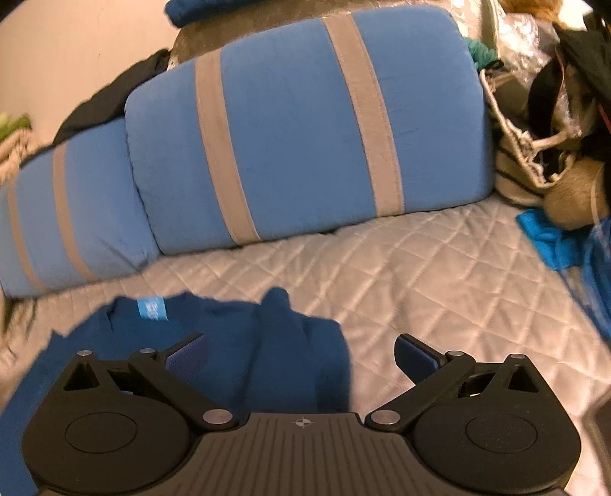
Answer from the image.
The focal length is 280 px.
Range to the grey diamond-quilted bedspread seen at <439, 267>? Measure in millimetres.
294
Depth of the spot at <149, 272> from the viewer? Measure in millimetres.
479
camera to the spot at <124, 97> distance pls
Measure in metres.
0.391
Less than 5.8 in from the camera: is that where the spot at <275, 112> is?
no
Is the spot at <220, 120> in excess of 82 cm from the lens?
no
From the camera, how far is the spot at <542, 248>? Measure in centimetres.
26.8
